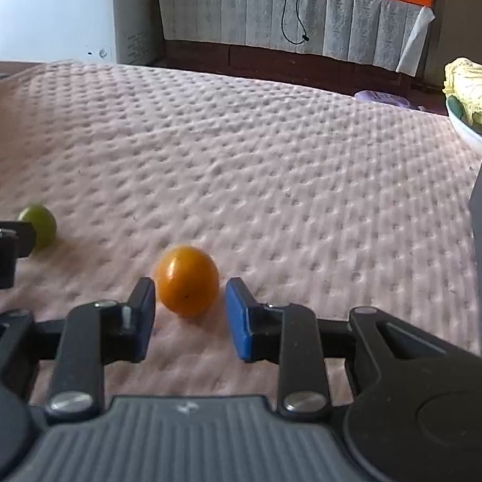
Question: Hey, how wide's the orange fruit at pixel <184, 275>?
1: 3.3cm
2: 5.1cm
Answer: 1

